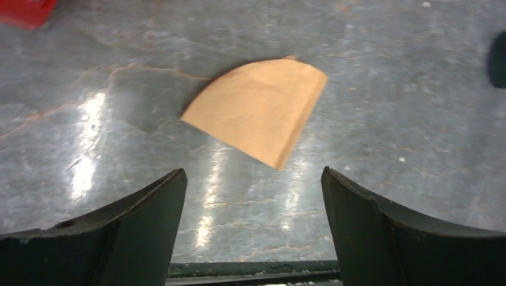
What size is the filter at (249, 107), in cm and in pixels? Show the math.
Real size ~ 9.5 cm
Endpoints: (230, 145), (275, 59)
Apparent size = sqrt((275 - 230)**2 + (145 - 59)**2) = 97 px
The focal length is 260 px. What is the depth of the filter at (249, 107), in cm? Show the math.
Distance from the camera = focal length * real size / apparent size = 260 * 9.5 / 97 = 25.5 cm
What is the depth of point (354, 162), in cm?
32.4
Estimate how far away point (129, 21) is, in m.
0.20
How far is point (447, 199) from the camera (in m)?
0.42
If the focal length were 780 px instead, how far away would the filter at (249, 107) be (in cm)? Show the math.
Distance from the camera = focal length * real size / apparent size = 780 * 9.5 / 97 = 76.4 cm
